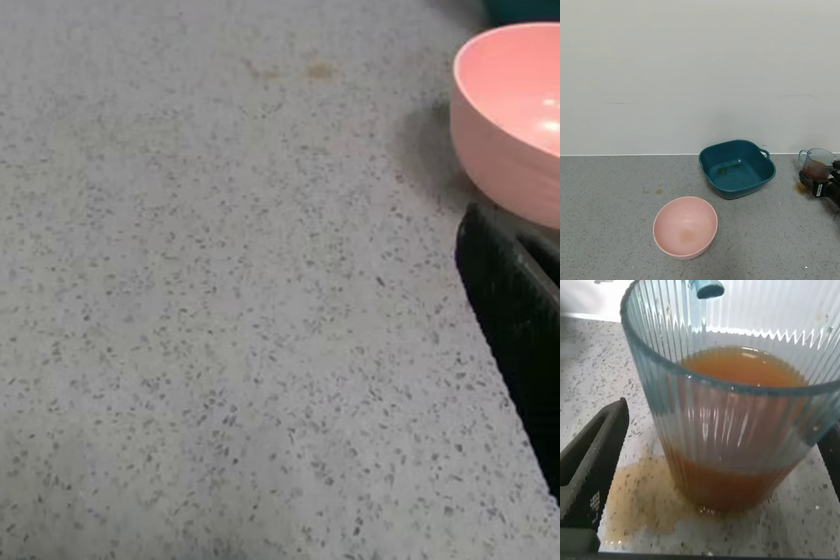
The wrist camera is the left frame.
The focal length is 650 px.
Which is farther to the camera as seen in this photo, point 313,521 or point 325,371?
point 325,371

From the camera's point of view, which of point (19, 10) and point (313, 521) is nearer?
point (313, 521)

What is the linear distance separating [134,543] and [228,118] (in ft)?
0.971

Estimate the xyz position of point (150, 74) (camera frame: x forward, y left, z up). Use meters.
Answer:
(0.478, 0.099, 0.157)

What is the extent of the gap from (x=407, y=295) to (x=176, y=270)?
0.402 ft

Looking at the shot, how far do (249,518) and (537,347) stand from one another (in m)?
0.183

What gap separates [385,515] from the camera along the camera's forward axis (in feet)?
0.889

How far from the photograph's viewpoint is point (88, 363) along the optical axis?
300mm

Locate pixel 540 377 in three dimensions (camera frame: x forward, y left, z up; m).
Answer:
(0.106, -0.039, -0.015)

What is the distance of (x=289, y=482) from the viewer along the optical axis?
274 millimetres

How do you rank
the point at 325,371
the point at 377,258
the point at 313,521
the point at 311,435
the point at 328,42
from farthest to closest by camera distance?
1. the point at 328,42
2. the point at 377,258
3. the point at 325,371
4. the point at 311,435
5. the point at 313,521

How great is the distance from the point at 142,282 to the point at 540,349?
259 millimetres

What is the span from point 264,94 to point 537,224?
0.670 ft

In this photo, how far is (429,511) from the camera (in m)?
0.275

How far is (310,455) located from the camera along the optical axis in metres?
0.284

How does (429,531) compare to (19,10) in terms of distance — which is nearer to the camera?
(429,531)

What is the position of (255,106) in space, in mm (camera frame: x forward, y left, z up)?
(462, 18, 124)

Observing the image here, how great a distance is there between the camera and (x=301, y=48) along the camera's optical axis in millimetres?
525

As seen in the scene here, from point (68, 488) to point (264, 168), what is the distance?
235 millimetres

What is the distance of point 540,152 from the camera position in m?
0.330

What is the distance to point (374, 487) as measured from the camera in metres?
0.279

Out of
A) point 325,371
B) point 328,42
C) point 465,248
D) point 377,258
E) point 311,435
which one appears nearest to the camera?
point 465,248

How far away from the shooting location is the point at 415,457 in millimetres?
290
